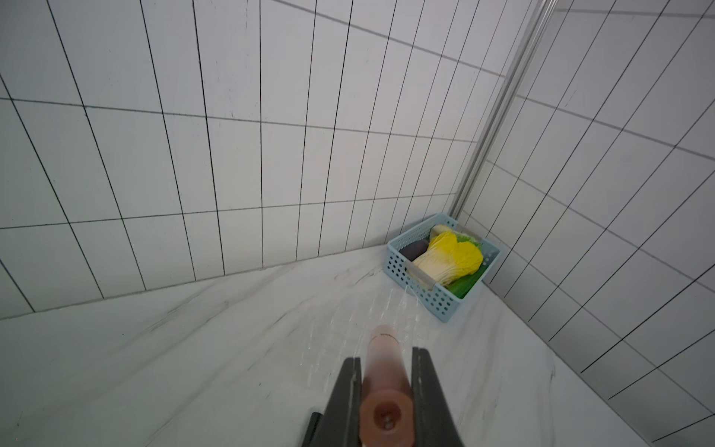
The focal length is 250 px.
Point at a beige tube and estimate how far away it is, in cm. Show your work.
Position in the image: (385, 407)
Edges: (362, 385), (409, 385)
Apparent span = 409 - 362 = 47 px
Physical span: about 1.4 cm
Distance from the camera = focal length * physical span / apparent span = 250 * 1.4 / 47 = 7.4 cm
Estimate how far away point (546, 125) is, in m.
0.601
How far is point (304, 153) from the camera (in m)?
0.494
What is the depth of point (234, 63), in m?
0.357
